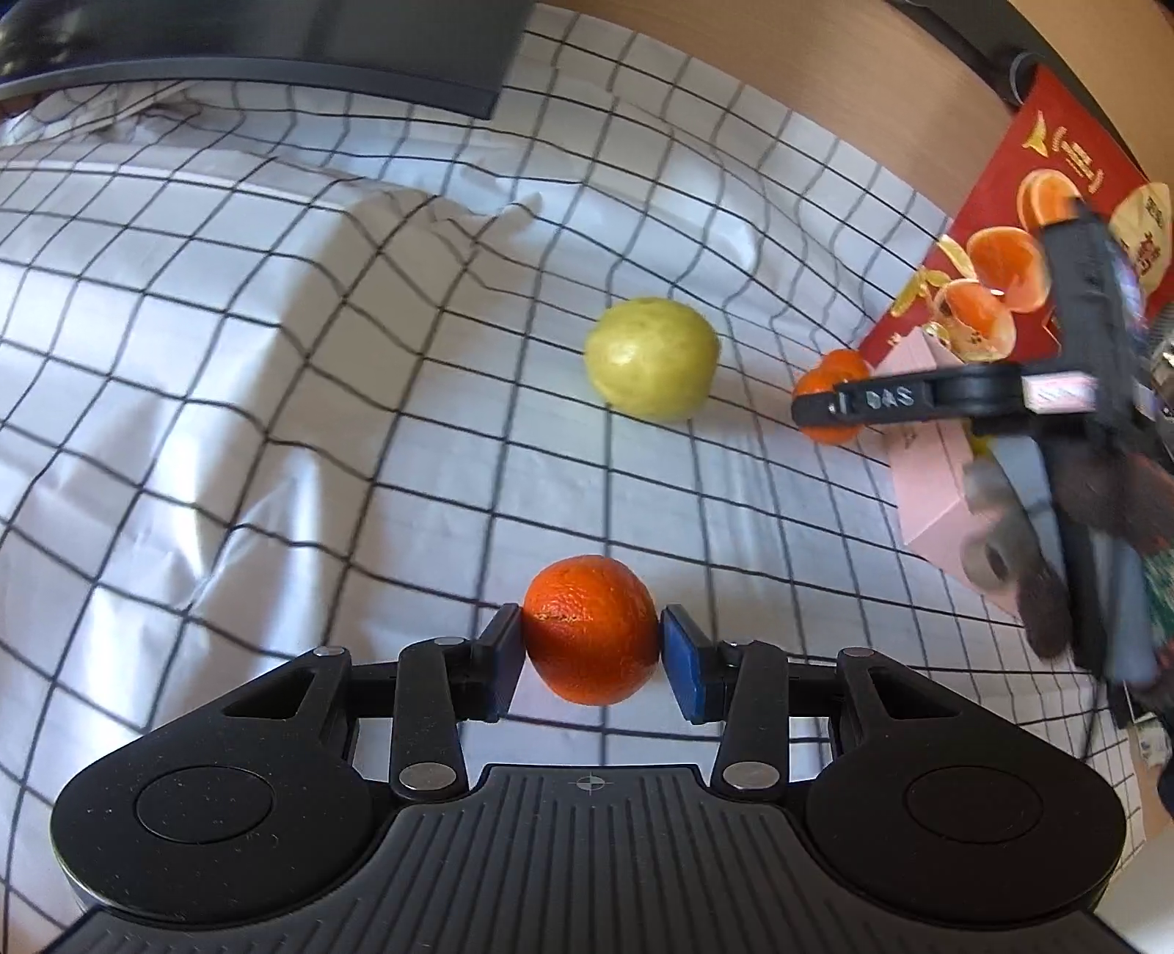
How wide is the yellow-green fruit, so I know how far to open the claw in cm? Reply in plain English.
Just about 6.2 centimeters.

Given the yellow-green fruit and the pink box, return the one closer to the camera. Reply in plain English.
The yellow-green fruit is closest.

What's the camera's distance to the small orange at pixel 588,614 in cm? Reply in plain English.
It's about 12.6 centimeters away.

